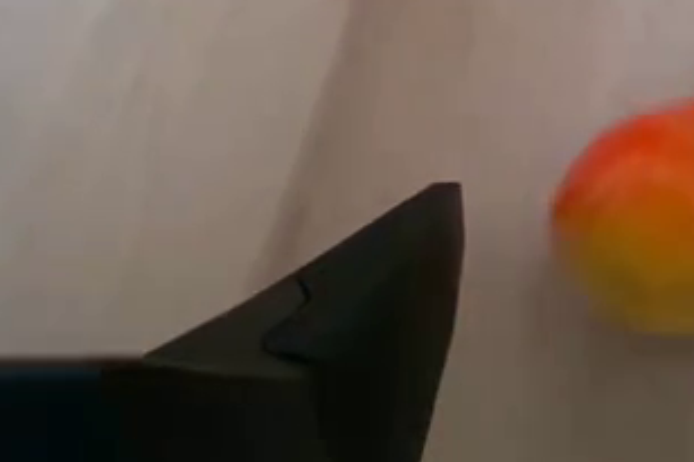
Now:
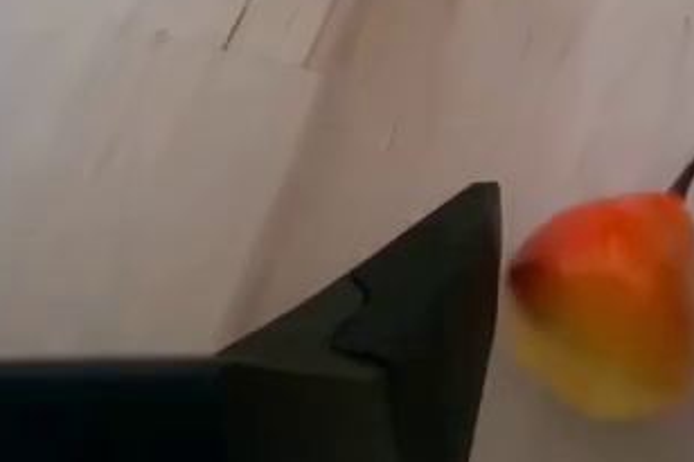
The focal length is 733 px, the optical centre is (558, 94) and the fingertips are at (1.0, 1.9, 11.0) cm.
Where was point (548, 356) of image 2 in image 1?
[587, 272]
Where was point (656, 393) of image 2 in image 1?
out of view
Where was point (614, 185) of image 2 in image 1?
[649, 99]
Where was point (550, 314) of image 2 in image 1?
[589, 233]
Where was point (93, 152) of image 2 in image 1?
[121, 88]
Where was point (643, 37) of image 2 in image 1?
out of view
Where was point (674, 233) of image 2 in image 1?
out of view
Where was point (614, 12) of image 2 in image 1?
out of view
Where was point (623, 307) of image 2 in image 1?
[661, 221]
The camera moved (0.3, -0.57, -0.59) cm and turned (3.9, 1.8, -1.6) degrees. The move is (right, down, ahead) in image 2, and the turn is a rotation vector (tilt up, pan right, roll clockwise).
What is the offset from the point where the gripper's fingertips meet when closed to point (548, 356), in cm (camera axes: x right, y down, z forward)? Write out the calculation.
Same point in image 1: (587, 272)
Lens distortion: small
Corrected for the turn = (587, 272) rotated by (-3.9, -1.8, 1.6) degrees = (559, 326)
Disparity in y = 326 - 356 = -30 px
Pixels from centre = 326 - 94 = 232 px
Depth = (focal length · move down - pixels from centre · move ahead) / disparity = (733 · (-0.57) - 232 · (-0.59)) / (-30) = (-417.81 - (-136.88)) / (-30) = -280.93 / (-30) = 9.4 cm
Right of the camera = (x - centre x) · depth / focal length = (548 - 558) · 9.4 / 733 = -0.1 cm
Down from the camera = (y - centre y) · depth / focal length = (356 - 94) · 9.4 / 733 = 3.4 cm
Offset = (right, down, depth) - fingertips = (-0.1, 3.4, 9.4) - (1.0, 1.9, 11.0) = (-1.1, 1.5, -1.6) cm
Is that point where the fingertips would close? yes
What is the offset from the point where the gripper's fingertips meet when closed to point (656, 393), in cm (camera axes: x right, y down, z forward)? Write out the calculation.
Same point in image 1: out of view, so can't triangulate
Depth by eye ≈ 10.1 cm
Right of the camera = (x - centre x) · depth / focal length = (656 - 558) · 10.1 / 733 = 1.4 cm
Down from the camera = (y - centre y) · depth / focal length = (393 - 94) · 10.1 / 733 = 4.1 cm
Offset = (right, down, depth) - fingertips = (1.4, 4.1, 10.1) - (1.0, 1.9, 11.0) = (0.4, 2.2, -0.9) cm
Is that point where the fingertips would close? no
